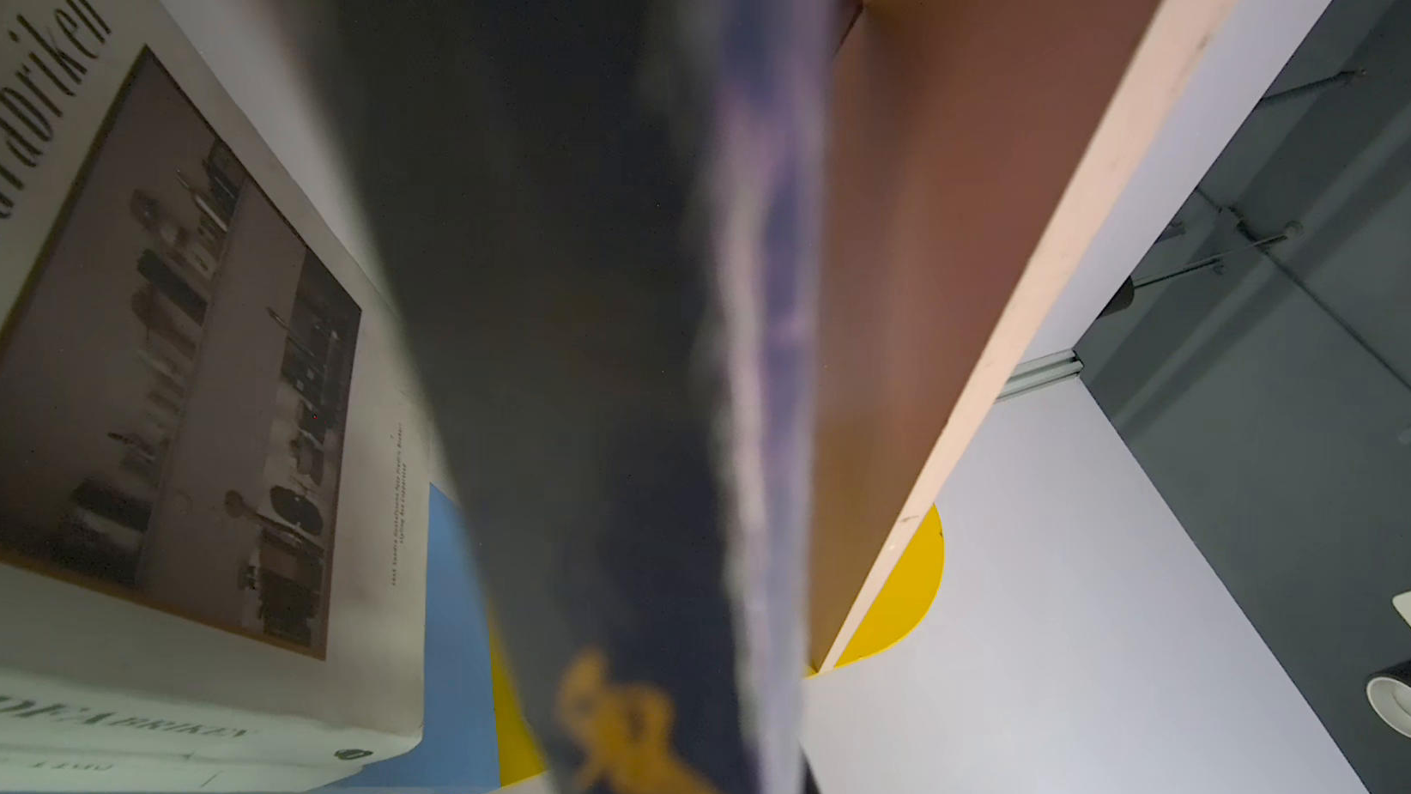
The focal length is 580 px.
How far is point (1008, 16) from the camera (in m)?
0.089
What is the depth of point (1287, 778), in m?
0.622
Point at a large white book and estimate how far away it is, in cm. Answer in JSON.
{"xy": [172, 431], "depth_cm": 15.1}
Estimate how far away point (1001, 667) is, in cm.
68.6
